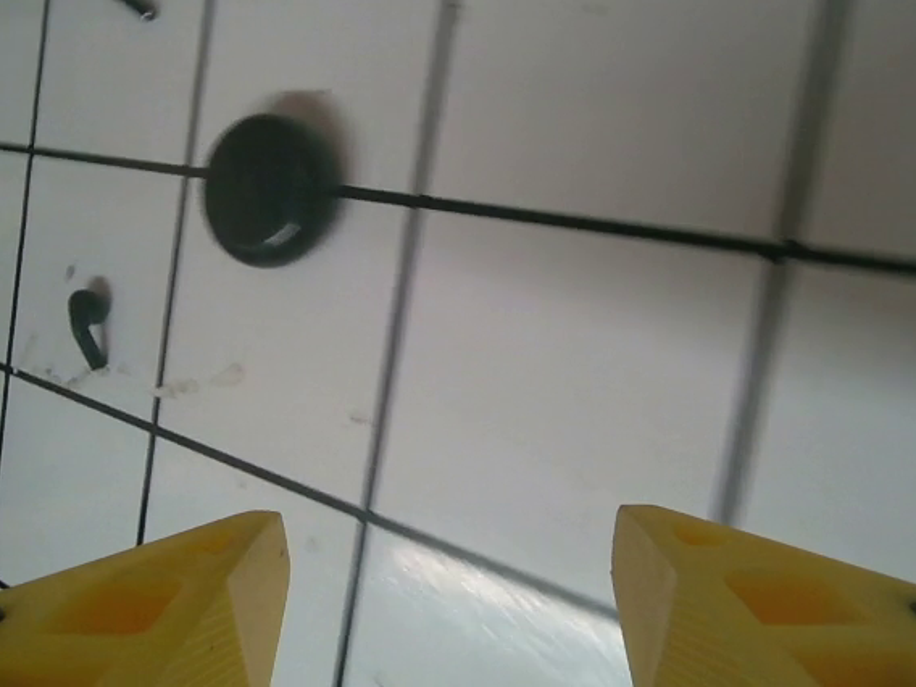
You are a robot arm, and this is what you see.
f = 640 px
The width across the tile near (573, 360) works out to 9.3cm.
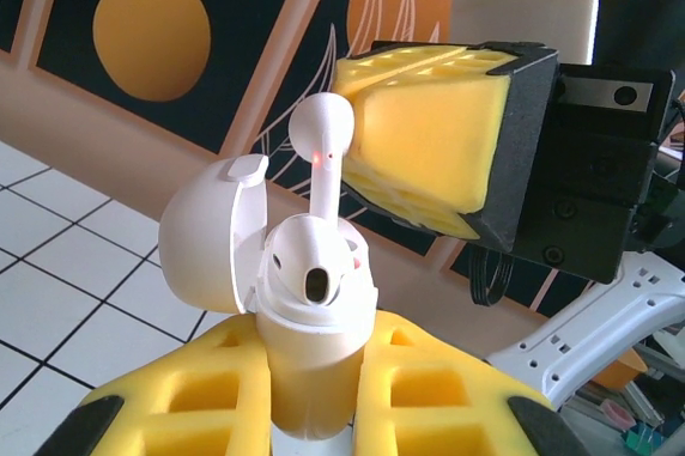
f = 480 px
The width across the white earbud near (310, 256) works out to 1.4cm.
